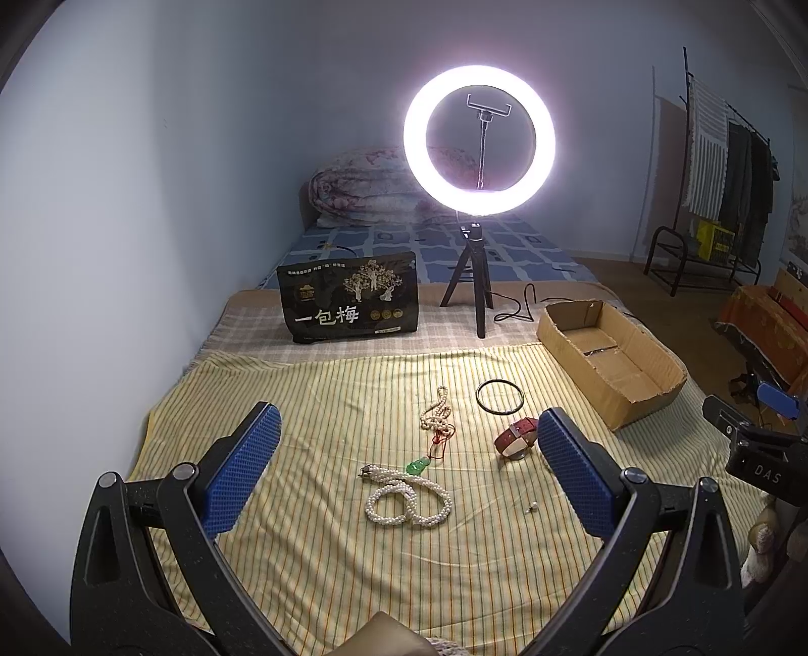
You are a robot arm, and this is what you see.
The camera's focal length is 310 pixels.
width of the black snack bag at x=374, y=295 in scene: 0.141 metres
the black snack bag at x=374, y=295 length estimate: 0.235 metres
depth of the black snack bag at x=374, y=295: 0.531 metres
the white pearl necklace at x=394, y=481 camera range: 0.315 metres
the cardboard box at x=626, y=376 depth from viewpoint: 0.433 metres
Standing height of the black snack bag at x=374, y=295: 0.129 metres
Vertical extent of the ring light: 0.448 metres
